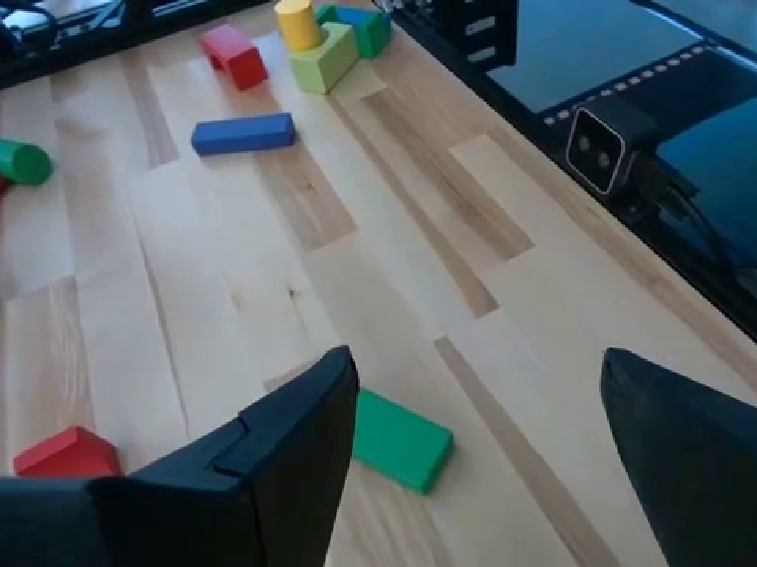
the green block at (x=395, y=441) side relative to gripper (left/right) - left
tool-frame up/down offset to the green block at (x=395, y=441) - down: 90 millimeters
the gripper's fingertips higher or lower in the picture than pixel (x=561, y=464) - higher
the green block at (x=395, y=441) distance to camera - 233 millimeters
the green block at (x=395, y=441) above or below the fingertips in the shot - below
